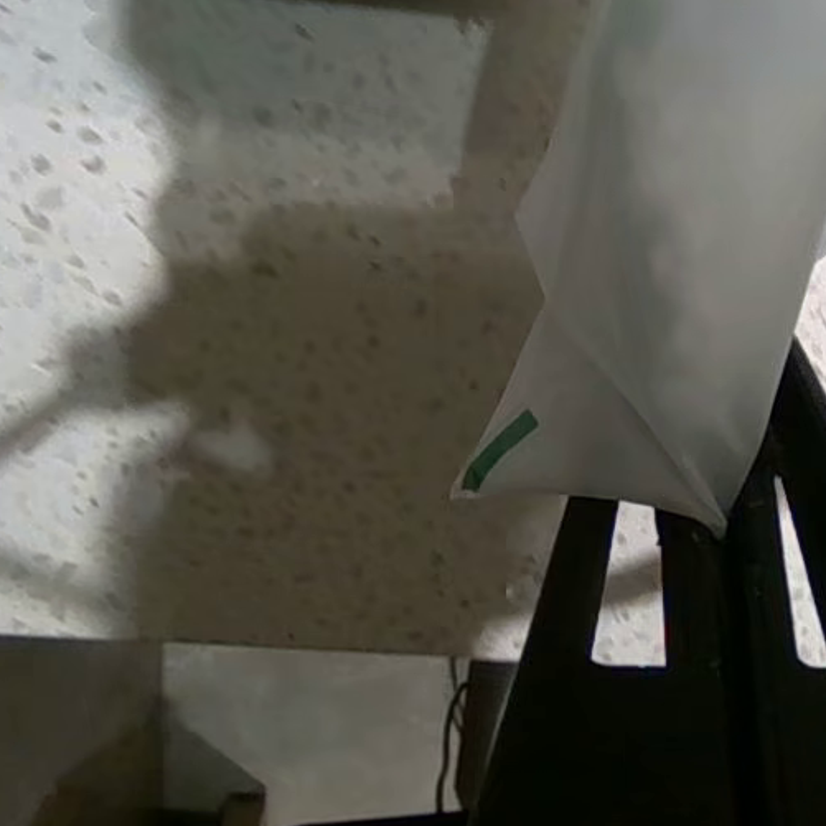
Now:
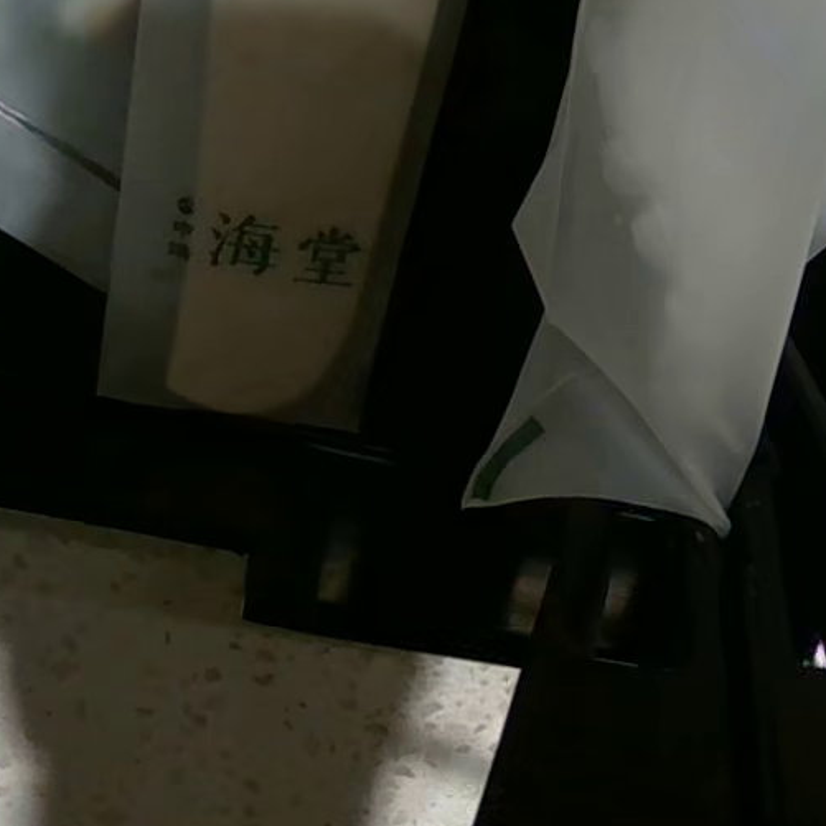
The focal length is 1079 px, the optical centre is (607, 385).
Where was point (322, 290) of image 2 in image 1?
out of view
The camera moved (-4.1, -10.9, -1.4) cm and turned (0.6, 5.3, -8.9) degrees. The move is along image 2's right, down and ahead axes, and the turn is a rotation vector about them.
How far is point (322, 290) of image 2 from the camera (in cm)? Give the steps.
In image 1: out of view, so can't triangulate
Depth by eye ≈ 15.8 cm
